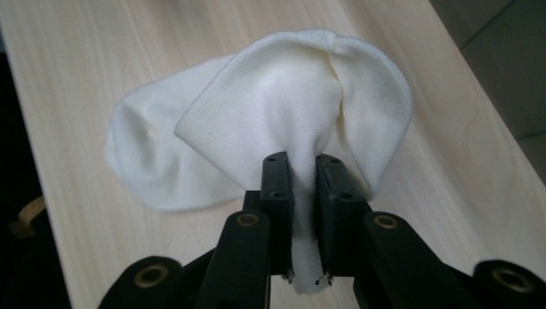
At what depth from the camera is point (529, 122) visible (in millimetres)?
138

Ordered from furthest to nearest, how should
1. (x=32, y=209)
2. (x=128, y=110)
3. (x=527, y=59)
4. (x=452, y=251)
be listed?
(x=32, y=209) > (x=128, y=110) > (x=452, y=251) > (x=527, y=59)

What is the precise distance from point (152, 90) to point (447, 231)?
186 mm

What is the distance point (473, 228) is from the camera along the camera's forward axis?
0.148 metres

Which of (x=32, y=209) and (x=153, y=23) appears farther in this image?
(x=32, y=209)

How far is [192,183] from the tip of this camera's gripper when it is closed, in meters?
0.074

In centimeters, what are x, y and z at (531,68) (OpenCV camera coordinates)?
(11.5, -3.8, 12.4)

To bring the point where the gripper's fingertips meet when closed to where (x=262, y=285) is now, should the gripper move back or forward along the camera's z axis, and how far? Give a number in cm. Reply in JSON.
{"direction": "back", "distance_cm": 6.4}

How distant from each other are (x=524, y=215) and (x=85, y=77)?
0.266 m

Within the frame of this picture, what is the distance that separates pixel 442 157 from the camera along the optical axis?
154 mm

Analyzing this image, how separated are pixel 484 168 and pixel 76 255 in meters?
0.234

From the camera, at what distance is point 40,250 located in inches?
9.23

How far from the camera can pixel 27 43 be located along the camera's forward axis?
0.594 ft

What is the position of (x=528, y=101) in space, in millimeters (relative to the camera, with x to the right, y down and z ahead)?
(123, -26, 134)

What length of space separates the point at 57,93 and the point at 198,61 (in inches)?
3.63

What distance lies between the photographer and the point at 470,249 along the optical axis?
14.7 centimetres

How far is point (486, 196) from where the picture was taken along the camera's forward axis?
0.493ft

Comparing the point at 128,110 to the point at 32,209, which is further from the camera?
the point at 32,209

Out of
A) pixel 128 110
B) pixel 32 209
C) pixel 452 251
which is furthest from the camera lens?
pixel 32 209

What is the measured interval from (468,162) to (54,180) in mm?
239

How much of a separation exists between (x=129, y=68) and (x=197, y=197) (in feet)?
0.302

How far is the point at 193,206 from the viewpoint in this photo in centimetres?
15.8

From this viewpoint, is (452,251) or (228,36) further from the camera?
(228,36)

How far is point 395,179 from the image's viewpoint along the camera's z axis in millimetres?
154

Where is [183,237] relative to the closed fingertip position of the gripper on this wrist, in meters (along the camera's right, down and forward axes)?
(-0.059, 0.040, 0.044)

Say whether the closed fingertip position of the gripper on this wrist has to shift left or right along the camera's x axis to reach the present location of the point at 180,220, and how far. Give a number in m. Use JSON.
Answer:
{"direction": "left", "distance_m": 0.061}

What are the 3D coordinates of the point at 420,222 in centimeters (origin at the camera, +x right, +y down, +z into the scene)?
(8.0, 3.7, 15.1)
